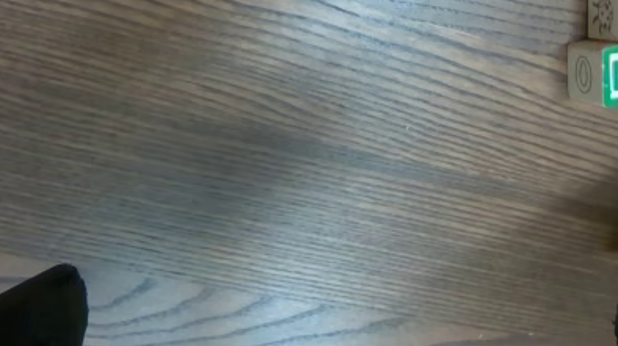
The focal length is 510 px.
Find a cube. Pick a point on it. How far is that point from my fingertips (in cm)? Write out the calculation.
Where the fingertips would meet: pixel (338, 295), depth: about 9.5 cm
Cube: pixel (612, 68), depth: about 24.7 cm
Forward = object depth - fingertip depth = 24.7 - 9.5 = 15.2 cm
Right of the fingertips: about 13.2 cm
Down from the fingertips: about -5.7 cm
Total distance = sqrt(forward^2 + right^2 + down^2) = sqrt(15.2^2 + 13.2^2 + (-5.7)^2) = 20.9 cm
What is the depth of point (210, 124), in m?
0.25
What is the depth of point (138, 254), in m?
0.26
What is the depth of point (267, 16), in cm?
24.6
